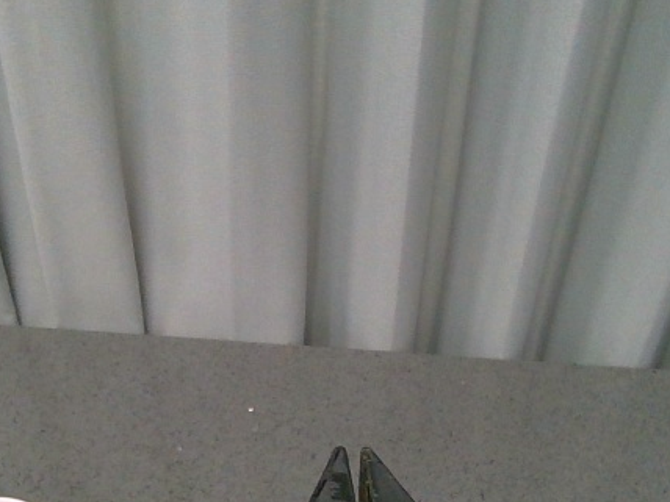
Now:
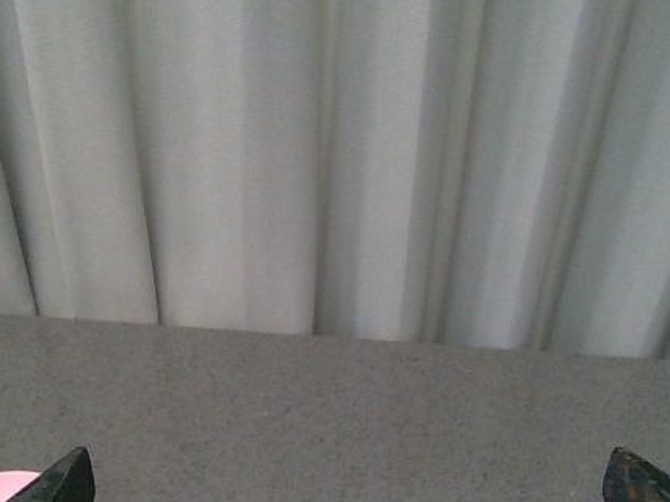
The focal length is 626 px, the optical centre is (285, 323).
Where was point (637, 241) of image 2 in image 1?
[636, 249]
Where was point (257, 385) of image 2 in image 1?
[246, 399]
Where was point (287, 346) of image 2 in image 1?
[277, 357]
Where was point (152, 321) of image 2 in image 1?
[138, 331]
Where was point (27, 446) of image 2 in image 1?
[6, 466]
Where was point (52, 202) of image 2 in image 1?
[32, 209]
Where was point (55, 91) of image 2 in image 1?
[34, 94]
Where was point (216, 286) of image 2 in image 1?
[204, 295]
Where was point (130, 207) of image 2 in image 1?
[114, 214]
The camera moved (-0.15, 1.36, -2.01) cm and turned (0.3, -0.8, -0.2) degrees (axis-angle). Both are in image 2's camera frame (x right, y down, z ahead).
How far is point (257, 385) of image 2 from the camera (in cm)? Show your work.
Match in image 1: (246, 399)
Lens distortion: small
Corrected for the turn = (246, 399) rotated by (-0.3, 0.8, 0.2) degrees = (254, 402)
Disparity in y = 402 − 385 = 17 px
Pixels from centre = 402 − 323 = 79 px
Depth = (focal length × move down − pixels from centre × move ahead) / disparity = (626 × 1.36 − 79 × (-2.01)) / 17 = (851.36 − (-158.79)) / 17 = 1010.15 / 17 = 59.4 cm
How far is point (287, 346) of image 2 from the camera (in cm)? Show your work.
Match in image 1: (277, 357)
Lens distortion: small
Corrected for the turn = (277, 357) rotated by (-0.3, 0.8, 0.2) degrees = (286, 360)
Disparity in y = 360 − 346 = 14 px
Pixels from centre = 360 − 323 = 37 px
Depth = (focal length × move down − pixels from centre × move ahead) / disparity = (626 × 1.36 − 37 × (-2.01)) / 14 = (851.36 − (-74.37)) / 14 = 925.73 / 14 = 66.1 cm
